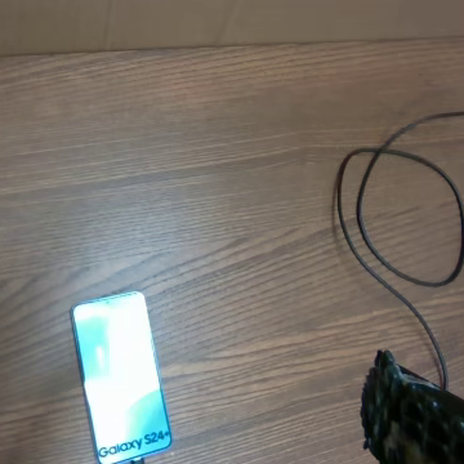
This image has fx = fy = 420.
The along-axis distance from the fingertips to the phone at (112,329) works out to twenty-seven centimetres.
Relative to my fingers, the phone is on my left.
